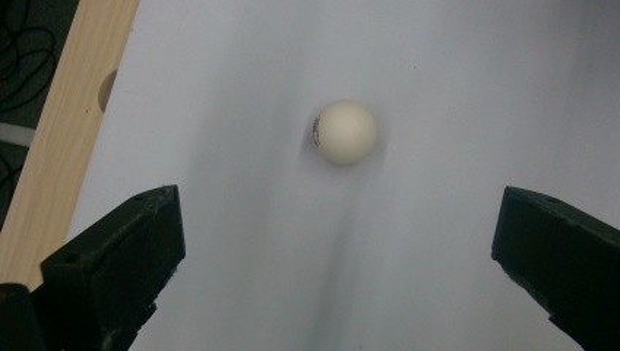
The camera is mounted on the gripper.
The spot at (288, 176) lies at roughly 0.228 m from the camera.
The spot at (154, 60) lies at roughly 0.269 m from the camera.
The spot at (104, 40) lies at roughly 0.310 m from the camera.
